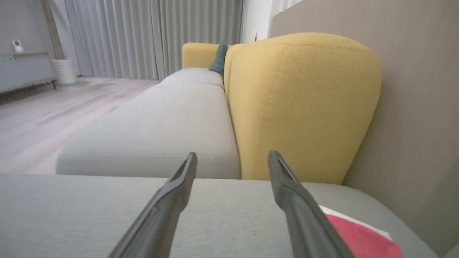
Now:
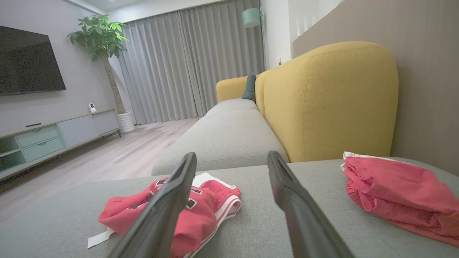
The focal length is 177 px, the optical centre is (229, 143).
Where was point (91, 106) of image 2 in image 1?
[17, 44]
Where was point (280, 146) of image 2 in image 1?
[234, 148]
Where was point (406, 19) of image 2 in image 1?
[409, 24]
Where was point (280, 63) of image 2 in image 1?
[256, 38]
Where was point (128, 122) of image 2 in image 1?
[68, 72]
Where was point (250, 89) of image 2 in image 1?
[220, 60]
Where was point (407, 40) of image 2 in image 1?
[402, 52]
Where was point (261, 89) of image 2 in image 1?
[229, 66]
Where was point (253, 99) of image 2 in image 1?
[221, 73]
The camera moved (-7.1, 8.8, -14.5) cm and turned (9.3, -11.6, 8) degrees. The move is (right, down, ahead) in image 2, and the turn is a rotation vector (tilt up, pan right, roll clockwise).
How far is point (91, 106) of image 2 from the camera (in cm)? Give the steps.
Match in image 1: (17, 44)
Lens distortion: too large to triangulate
Depth by eye ≈ 286.6 cm
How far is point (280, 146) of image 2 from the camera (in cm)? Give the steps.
Match in image 1: (234, 148)
Lens distortion: small
Without the rotation = (234, 148) rotated by (-9.3, 11.6, -8) degrees = (274, 174)
Parallax in y = 174 − 146 = 28 px
Pixels from centre = 174 − 143 = 31 px
Depth = (focal length × move down − pixels from centre × move ahead) / parallax = (177 × 8.8 − 31 × (-14.5)) / 28 = (1557.6 − (-449.5)) / 28 = 2007.1 / 28 = 71.7 cm
